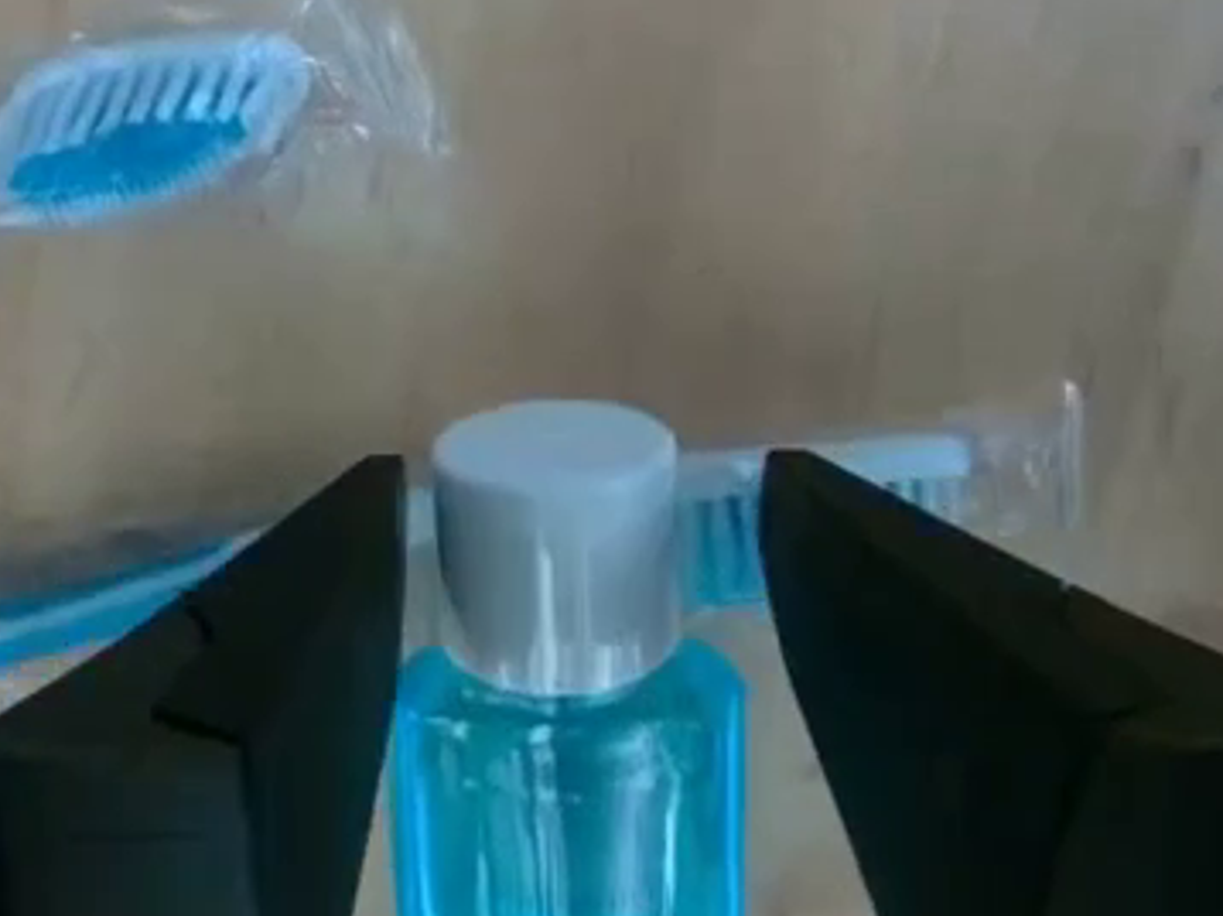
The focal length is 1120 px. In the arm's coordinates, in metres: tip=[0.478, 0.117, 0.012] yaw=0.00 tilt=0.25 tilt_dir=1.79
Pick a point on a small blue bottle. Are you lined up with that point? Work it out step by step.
Small blue bottle: at (561, 709)
Where the gripper would land: (607, 511)
Gap right in the picture ≈ -0.005 m
Gap up in the picture ≈ -0.014 m
Picture right, in the arm's axes = (cos(yaw), sin(yaw)) = (cos(0.00), sin(0.00)) = (1.000, 0.000)
Picture up, in the arm's axes = (-sin(yaw), cos(yaw)) = (0.000, 1.000)
Move = gap right × picture right + gap up × picture up = -0.005 × (1.000, 0.000) + (-0.014) × (0.000, 1.000) = (-0.005, -0.014) m
Target = tip + move = (0.478, 0.117) + (-0.005, -0.014) = (0.473, 0.103) m
Distance to move = √((-0.005)² + (-0.014)²) = 0.015 m
Lined up (within 0.02 m)? 0.015 < 0.02, so yes
